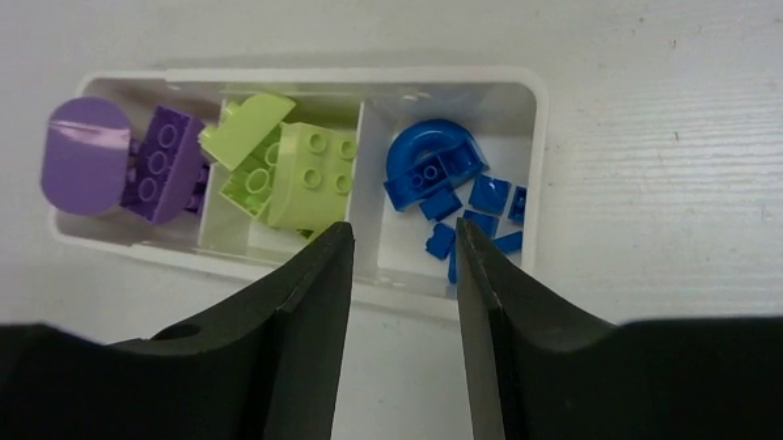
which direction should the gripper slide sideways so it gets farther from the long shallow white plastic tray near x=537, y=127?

Left

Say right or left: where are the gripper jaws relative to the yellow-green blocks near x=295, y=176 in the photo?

Right

